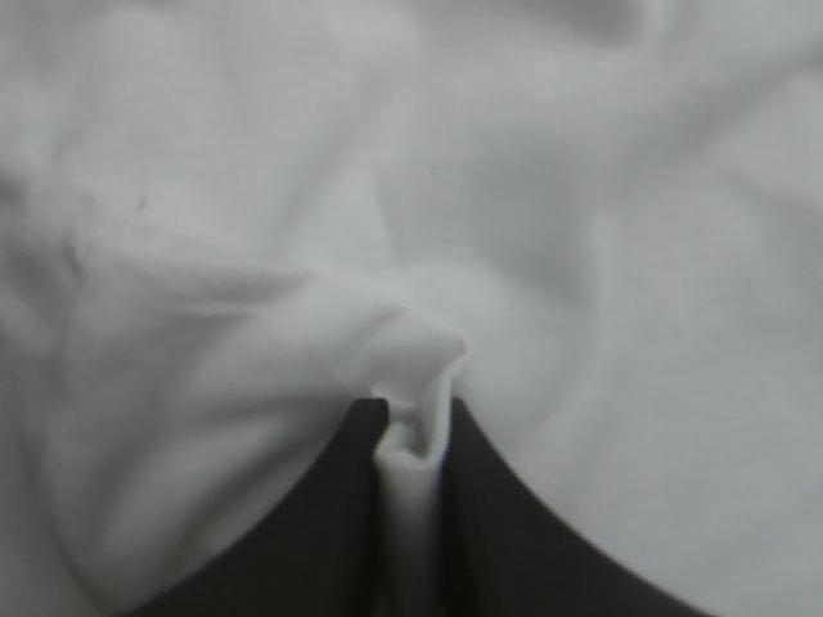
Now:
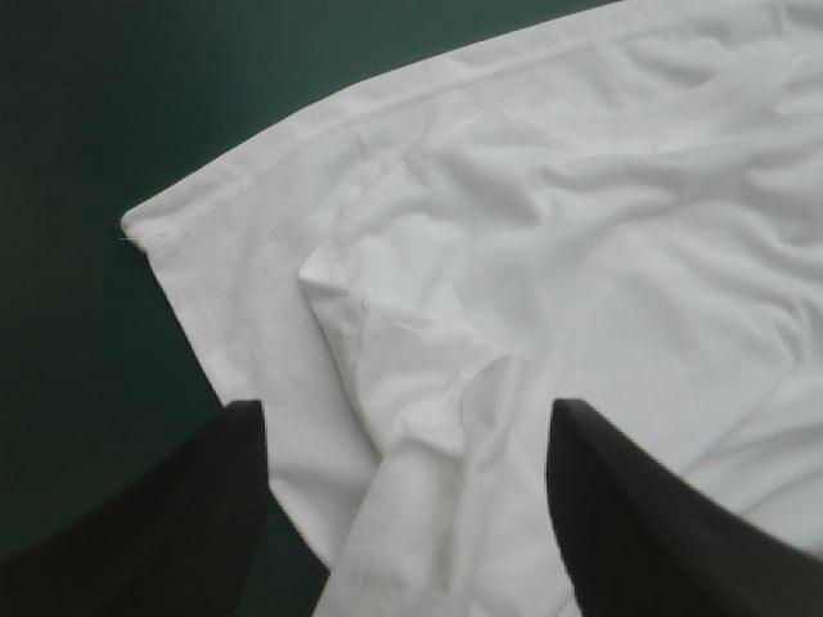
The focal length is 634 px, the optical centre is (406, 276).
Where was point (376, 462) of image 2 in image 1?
out of view
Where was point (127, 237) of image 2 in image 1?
out of view
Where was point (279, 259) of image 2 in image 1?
out of view
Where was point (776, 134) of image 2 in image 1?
out of view
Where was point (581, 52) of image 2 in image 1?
out of view
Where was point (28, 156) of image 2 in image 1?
out of view
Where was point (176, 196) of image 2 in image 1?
out of view
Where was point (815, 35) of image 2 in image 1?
out of view
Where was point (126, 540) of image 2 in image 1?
on the gripper
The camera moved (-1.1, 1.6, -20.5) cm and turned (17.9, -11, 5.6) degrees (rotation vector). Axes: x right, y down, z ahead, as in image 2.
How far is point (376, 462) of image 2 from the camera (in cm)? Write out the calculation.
Same point in image 1: out of view, so can't triangulate
Estimated depth ≈ 30.5 cm
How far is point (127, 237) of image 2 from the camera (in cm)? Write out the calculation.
Same point in image 1: out of view, so can't triangulate
Estimated depth ≈ 32.4 cm
